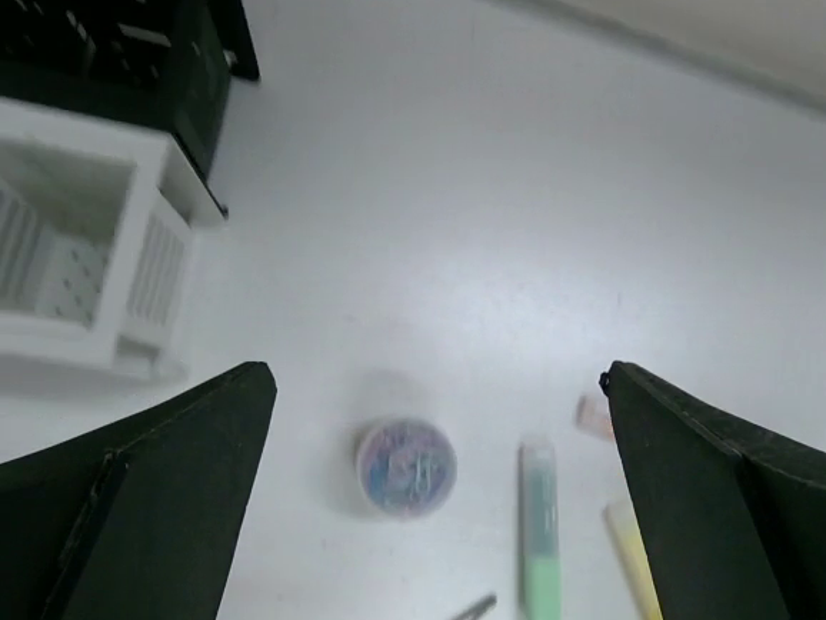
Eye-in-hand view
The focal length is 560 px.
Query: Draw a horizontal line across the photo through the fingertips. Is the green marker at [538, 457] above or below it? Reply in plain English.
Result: In the photo, the green marker at [538, 457] is below the fingertips.
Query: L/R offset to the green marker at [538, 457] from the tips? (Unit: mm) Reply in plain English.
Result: The arm's lateral step to align the jaws with the green marker at [538, 457] is 60 mm to the right.
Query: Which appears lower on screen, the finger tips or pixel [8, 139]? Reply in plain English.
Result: In the picture, the finger tips appear lower than pixel [8, 139].
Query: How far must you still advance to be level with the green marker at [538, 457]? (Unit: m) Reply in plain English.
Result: For the fingertips to be even with the green marker at [538, 457], the arm must advance 0.085 m.
